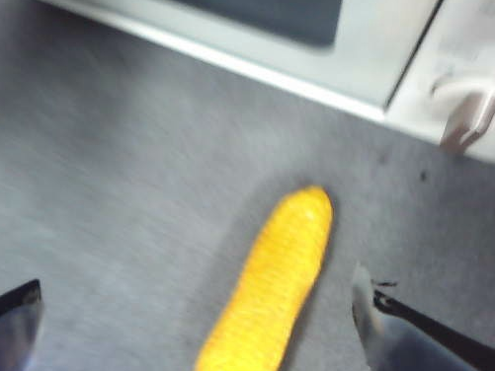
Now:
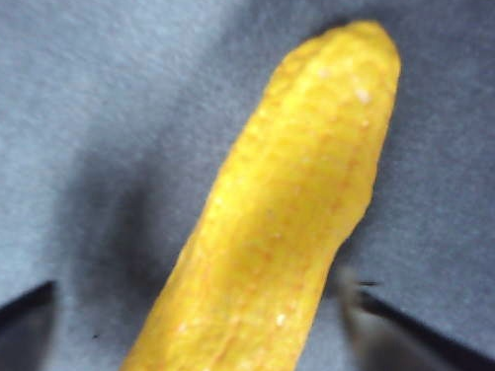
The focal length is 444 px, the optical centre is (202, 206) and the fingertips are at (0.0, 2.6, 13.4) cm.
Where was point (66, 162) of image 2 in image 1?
[176, 263]
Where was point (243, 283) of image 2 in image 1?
[259, 295]
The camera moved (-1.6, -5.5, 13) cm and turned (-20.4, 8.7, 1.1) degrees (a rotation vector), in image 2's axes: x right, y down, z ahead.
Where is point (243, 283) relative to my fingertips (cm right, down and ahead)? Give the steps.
Same point in image 1: (259, 295)
Lens distortion: small
With the camera's turn undone = (259, 295) rotated by (20.4, -8.7, -1.1) degrees = (191, 134)
Shift in y = 134 − 283 = -149 px
Pixels from centre = 134 − 206 = -72 px
Depth = (focal length × move down − pixels from centre × move ahead) / shift = (444 × (-5.5) − (-72) × 13) / (-149) = (-2442 − (-936)) / (-149) = -1506 / (-149) = 10.1 cm
Right of the camera = (x − centre x) × depth / focal length = (243 − 202) × 10.1 / 444 = 0.9 cm
Down from the camera = (y − centre y) × depth / focal length = (283 − 206) × 10.1 / 444 = 1.8 cm
Offset = (right, down, depth) − fingertips = (0.9, 1.8, 10.1) − (0.0, 2.6, 13.4) = (0.9, -0.8, -3.3) cm
Between the fingers? no
